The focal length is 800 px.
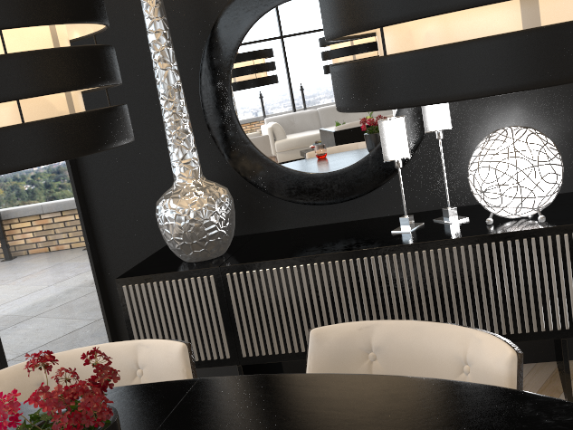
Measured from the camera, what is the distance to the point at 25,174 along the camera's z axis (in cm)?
405

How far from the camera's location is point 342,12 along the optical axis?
102cm

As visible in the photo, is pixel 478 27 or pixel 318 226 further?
pixel 318 226

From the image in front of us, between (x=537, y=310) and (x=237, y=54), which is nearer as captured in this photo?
(x=537, y=310)

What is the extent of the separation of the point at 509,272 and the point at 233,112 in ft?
4.79

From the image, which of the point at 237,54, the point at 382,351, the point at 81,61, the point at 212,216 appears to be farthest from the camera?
the point at 237,54

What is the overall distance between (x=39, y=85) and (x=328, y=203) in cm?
261

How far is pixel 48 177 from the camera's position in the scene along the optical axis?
158 inches

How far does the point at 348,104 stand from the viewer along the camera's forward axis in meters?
1.06

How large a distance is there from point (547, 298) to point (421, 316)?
474mm

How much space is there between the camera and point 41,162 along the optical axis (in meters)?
1.16

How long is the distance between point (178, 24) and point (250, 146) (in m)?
0.64

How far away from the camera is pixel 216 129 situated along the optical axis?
375cm

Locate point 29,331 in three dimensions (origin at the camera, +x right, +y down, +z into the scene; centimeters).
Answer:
(-138, 63, 424)

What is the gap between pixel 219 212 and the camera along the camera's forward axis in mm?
3371

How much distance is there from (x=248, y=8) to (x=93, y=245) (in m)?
1.41

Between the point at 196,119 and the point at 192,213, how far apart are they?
65 cm

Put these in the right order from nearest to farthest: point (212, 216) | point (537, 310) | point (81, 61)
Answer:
1. point (81, 61)
2. point (537, 310)
3. point (212, 216)

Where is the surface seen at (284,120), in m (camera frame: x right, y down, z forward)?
(-0.01, -0.43, 3.68)

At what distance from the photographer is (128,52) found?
3798 mm

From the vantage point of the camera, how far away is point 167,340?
2.28 metres

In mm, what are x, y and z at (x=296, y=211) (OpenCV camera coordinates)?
(47, -16, 3777)

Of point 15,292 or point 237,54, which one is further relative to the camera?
point 15,292
